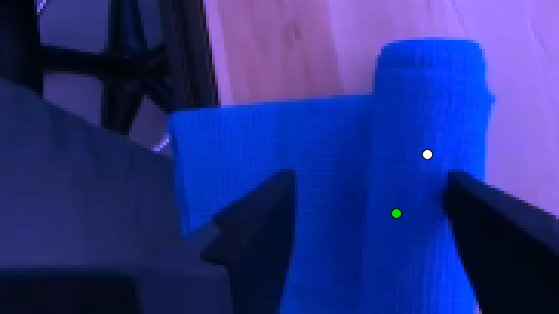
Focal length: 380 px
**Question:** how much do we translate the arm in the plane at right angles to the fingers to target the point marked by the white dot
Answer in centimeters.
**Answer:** 1.7 cm to the right and 0.5 cm up

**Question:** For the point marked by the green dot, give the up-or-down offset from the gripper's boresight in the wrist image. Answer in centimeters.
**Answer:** 1.3 cm down

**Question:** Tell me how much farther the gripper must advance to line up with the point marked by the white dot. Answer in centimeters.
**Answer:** around 0.8 cm

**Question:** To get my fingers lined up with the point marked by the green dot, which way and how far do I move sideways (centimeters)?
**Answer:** 0.8 cm to the right

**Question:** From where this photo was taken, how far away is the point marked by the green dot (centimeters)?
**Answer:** around 11.8 cm

